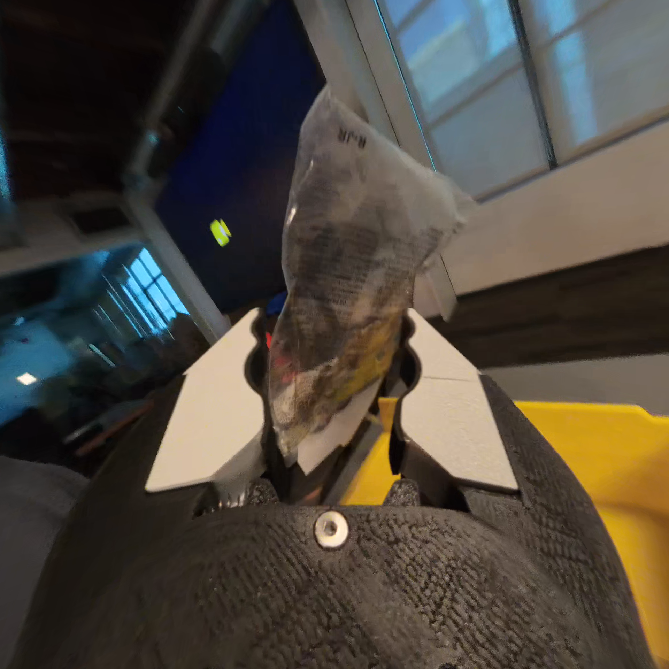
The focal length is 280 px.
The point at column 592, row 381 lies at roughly 0.366m from the camera.
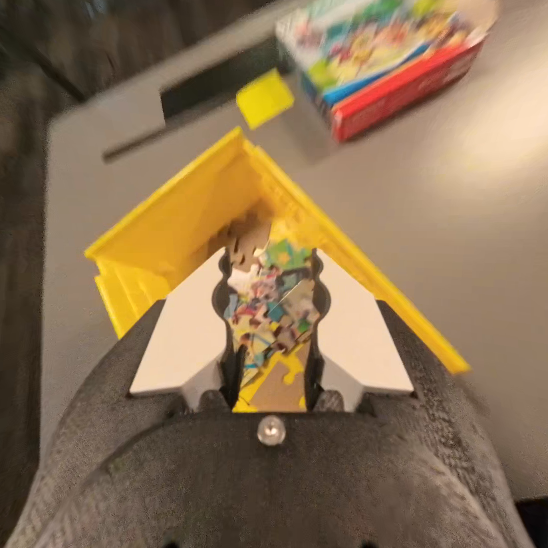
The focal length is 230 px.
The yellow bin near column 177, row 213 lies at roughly 0.272m from the camera.
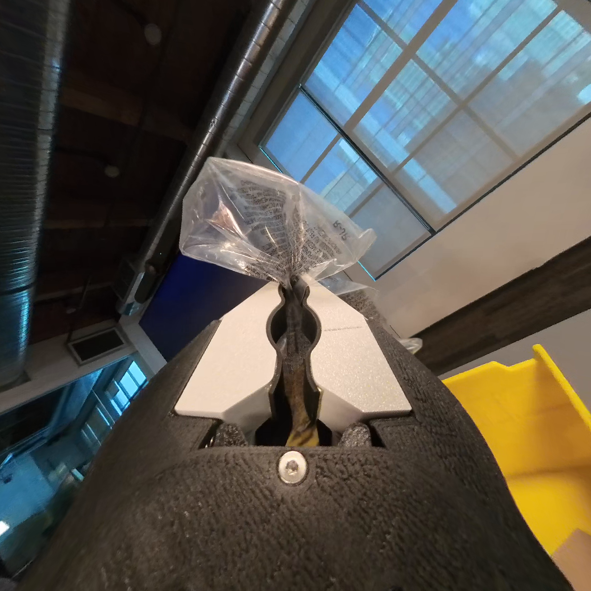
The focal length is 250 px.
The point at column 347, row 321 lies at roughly 0.095m from the camera.
